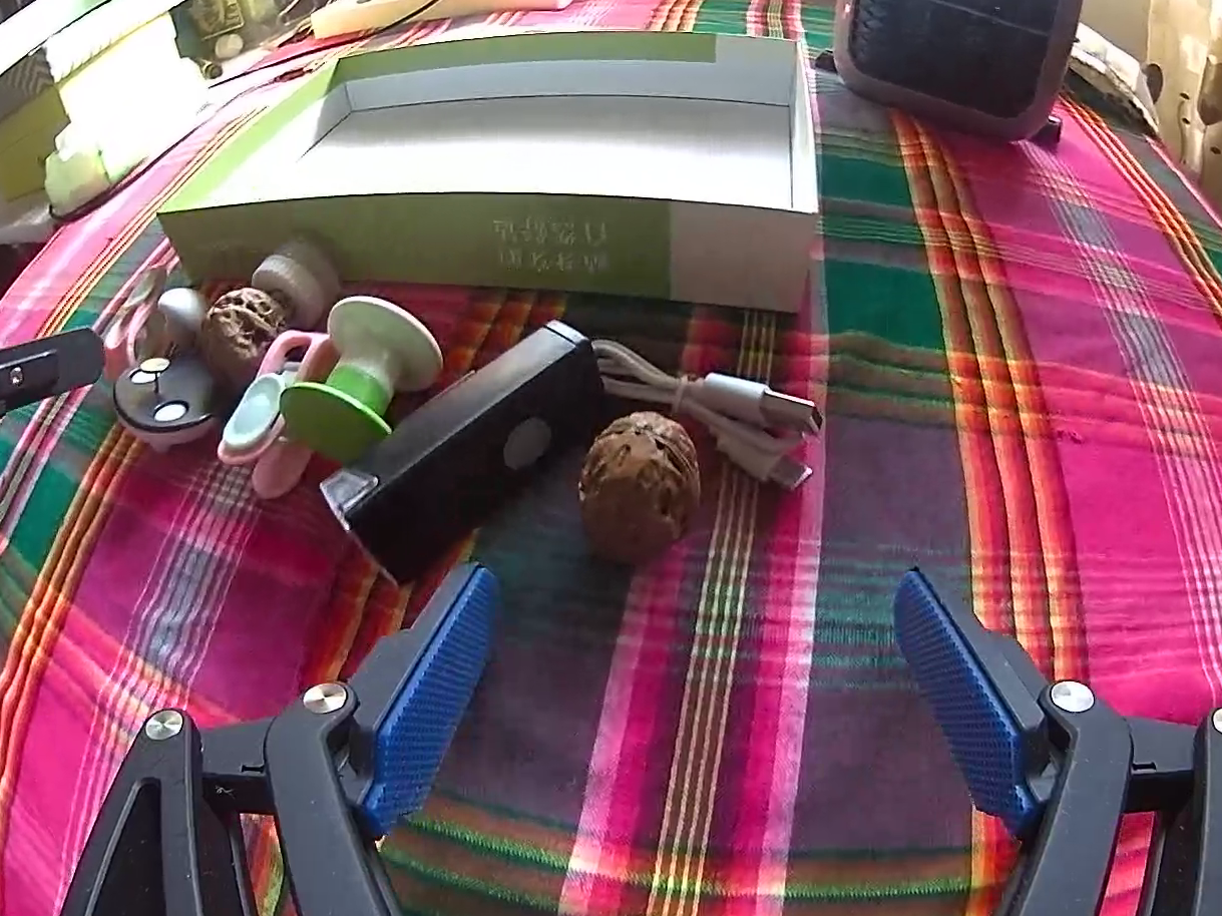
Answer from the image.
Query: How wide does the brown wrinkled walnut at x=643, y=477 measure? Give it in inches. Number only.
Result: 0.9
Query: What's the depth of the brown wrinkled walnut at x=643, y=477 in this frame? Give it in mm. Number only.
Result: 109
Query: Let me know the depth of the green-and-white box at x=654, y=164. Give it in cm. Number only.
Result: 22.4
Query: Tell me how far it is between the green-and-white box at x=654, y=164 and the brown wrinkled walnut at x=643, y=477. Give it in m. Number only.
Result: 0.156
